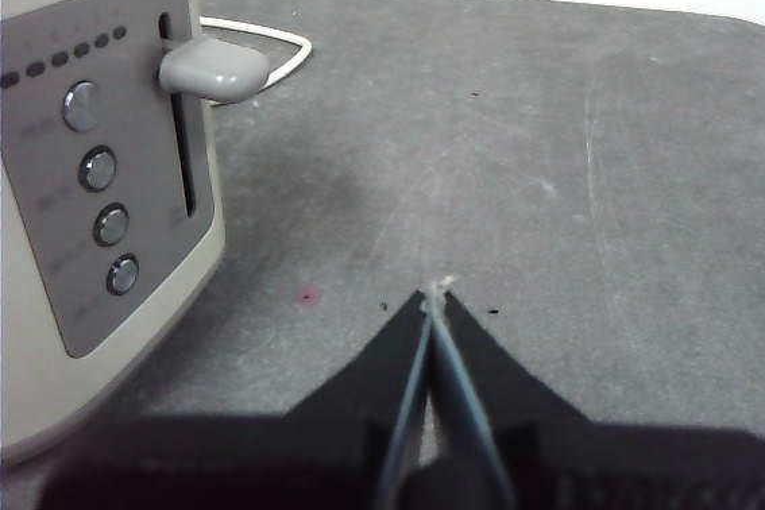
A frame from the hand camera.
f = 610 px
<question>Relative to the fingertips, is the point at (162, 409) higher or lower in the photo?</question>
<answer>lower</answer>
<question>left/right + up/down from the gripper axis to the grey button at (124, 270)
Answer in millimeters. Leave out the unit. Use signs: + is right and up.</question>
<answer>(-105, -27)</answer>
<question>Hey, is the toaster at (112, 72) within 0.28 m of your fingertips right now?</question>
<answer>yes</answer>
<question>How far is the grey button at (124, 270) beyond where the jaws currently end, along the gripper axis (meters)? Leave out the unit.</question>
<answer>0.064</answer>
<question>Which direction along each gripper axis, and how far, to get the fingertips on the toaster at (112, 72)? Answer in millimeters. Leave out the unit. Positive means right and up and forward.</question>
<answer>(-96, 39, 63)</answer>
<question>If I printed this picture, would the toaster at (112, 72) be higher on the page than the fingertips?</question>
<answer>yes</answer>
